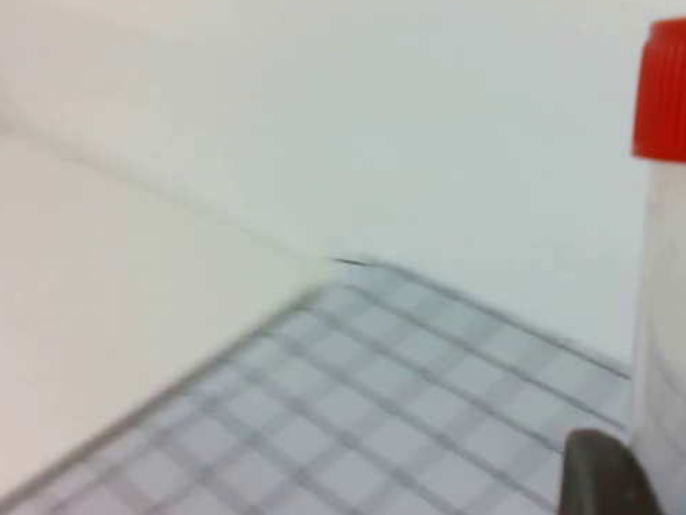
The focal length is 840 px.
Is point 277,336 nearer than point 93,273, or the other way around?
point 277,336

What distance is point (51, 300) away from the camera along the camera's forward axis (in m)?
0.698

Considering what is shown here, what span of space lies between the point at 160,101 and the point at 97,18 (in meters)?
0.081

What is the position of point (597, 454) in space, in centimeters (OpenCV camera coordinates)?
(3.1, 2.4, 10.3)

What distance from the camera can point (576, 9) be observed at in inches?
16.56

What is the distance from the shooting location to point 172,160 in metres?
0.758

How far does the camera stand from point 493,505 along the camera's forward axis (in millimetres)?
480

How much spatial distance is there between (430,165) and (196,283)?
0.237 meters

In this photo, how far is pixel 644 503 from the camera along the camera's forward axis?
3.58 inches

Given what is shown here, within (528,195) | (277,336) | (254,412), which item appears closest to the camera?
(528,195)

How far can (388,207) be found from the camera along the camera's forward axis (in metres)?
0.609

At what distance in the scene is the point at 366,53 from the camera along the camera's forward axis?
532mm

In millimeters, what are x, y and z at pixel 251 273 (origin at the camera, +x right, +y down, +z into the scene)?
(-75, 13, 693)

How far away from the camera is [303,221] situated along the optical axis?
0.684m

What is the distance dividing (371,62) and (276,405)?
0.765 feet

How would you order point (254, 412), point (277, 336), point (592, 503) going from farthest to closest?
point (277, 336)
point (254, 412)
point (592, 503)

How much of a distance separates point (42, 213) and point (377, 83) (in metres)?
0.420

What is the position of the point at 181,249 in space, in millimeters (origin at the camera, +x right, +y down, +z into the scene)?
(-140, -7, 734)

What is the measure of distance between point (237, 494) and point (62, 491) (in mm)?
111

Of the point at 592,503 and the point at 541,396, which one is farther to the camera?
the point at 541,396

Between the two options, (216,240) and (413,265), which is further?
(216,240)

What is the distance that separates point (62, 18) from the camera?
73.5 cm

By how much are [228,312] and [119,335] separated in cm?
8.3
